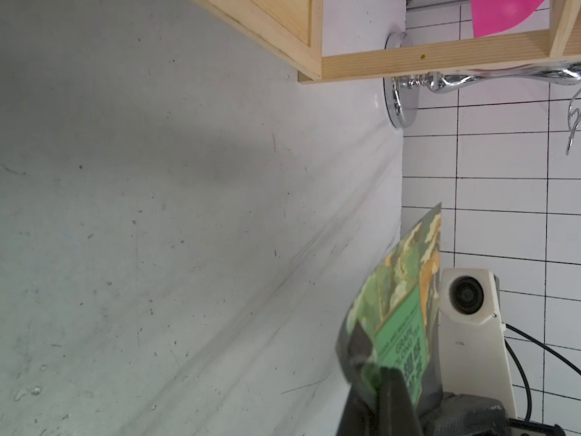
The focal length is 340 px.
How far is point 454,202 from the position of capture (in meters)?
0.626

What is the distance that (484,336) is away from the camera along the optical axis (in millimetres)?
176

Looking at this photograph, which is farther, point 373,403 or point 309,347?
point 309,347

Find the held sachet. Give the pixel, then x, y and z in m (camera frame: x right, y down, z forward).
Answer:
(398, 306), at (0.031, 0.023, 0.094)

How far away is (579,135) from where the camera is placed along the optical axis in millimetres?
497

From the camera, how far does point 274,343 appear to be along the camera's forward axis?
0.313m

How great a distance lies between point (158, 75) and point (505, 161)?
1.950ft

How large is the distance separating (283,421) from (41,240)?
0.810 feet

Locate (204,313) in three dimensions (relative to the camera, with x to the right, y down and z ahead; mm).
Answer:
(-52, 57, 246)

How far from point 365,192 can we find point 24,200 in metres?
0.377

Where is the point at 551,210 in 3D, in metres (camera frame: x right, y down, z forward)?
(0.462, -0.009, 0.529)

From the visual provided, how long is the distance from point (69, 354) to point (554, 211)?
0.659 m

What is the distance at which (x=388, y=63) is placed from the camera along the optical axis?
10.35 inches

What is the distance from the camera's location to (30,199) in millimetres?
165

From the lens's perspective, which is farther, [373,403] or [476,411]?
[476,411]

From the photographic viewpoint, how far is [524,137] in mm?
548

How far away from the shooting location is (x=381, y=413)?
0.073 m

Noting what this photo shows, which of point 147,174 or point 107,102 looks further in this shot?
point 147,174
